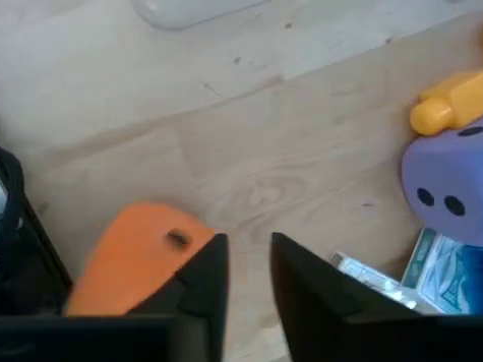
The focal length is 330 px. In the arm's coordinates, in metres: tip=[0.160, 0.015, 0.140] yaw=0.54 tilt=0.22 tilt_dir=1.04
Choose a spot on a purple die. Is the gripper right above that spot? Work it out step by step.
Purple die: pixel (471, 167)
Going straight down, the gripper lands at: (192, 164)
Error right in the image ≈ 0.185 m
Error up in the image ≈ 0.003 m
Image right, in the arm's axes = (cos(yaw), sin(yaw)) = (cos(0.54), sin(0.54)) = (0.858, 0.514)
Image up, in the arm's axes = (-sin(yaw), cos(yaw)) = (-0.514, 0.858)
Move = error right · image right + error up · image up = 0.185 · (0.858, 0.514) + 0.003 · (-0.514, 0.858) = (0.157, 0.098) m
New position = tip + move = (0.160, 0.015) + (0.157, 0.098) = (0.317, 0.113) m
Distance to move = √(0.157² + 0.098²) = 0.185 m
Lined up (within 0.02 m)? 0.185 ≥ 0.02, so no
